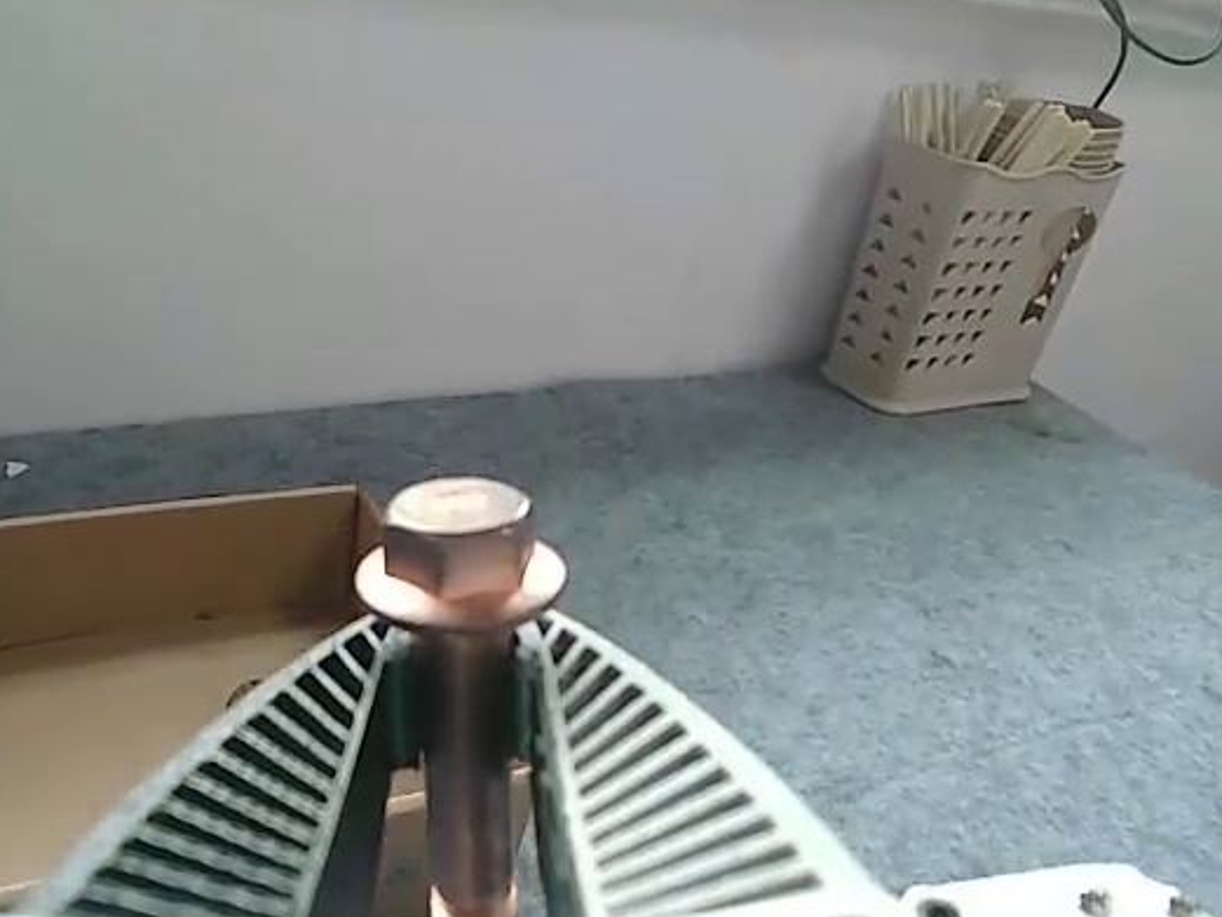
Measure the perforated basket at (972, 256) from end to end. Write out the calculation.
Real span ~ 14.9 cm
Edges: (931, 408), (1001, 174)
Span in the image = sqrt((1001 - 931)**2 + (408 - 174)**2) = 244 px
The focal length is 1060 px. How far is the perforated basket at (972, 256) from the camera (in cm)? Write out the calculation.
Depth = focal length * real span / span in the image = 1060 * 14.9 / 244 = 64.7 cm
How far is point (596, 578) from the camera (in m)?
0.461
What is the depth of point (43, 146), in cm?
42.8
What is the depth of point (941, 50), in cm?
60.8
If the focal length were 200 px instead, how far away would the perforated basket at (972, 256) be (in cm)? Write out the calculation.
Depth = focal length * real span / span in the image = 200 * 14.9 / 244 = 12.2 cm
